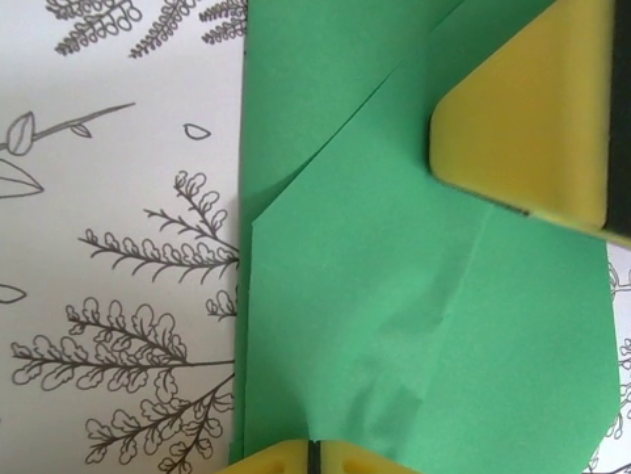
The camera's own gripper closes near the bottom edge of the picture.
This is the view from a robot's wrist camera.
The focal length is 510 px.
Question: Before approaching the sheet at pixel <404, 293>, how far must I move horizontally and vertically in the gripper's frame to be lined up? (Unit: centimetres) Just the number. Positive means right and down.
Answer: (+1.8, -2.5)

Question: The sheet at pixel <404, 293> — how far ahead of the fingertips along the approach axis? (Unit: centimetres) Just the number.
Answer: 2.1

